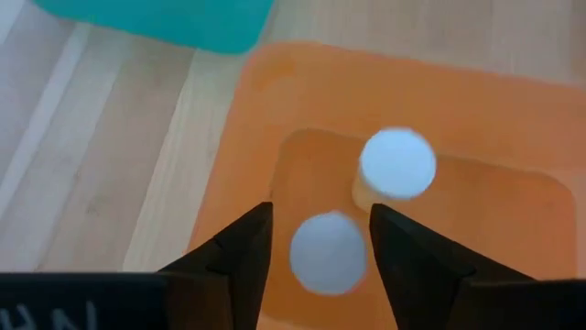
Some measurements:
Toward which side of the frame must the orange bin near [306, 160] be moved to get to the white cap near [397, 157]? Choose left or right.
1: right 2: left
1
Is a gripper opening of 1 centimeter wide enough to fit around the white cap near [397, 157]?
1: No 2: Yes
1
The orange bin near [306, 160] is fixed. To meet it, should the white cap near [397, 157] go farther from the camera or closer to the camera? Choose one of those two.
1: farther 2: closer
1
